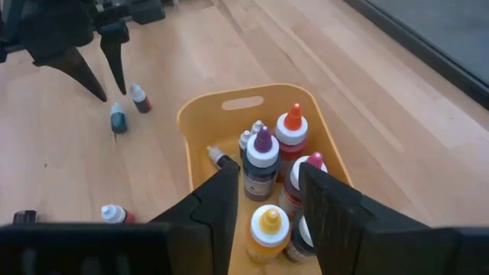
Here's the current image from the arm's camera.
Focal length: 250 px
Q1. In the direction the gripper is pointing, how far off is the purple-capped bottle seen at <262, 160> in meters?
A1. 0.085 m

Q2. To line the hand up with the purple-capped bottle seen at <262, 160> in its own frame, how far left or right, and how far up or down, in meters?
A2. right by 0.003 m / down by 0.031 m

